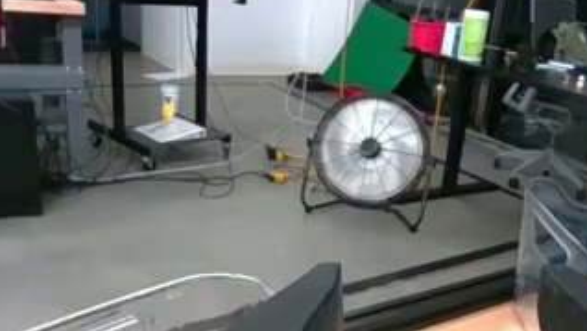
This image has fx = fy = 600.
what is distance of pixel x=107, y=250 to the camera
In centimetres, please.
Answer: 216 cm
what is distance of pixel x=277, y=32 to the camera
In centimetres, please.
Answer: 436 cm
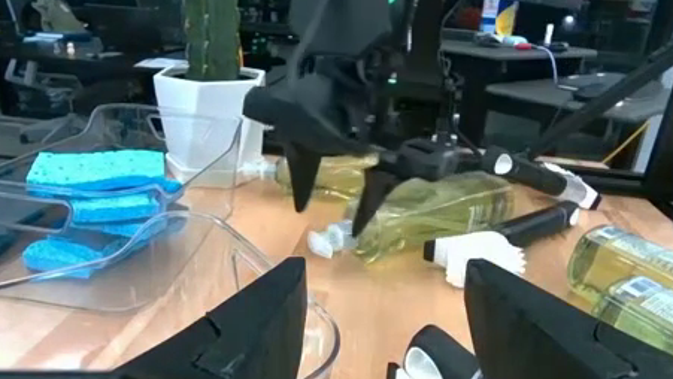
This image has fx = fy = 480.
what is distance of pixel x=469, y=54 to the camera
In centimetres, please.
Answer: 140 cm
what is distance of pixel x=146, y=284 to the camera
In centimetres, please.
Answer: 42 cm
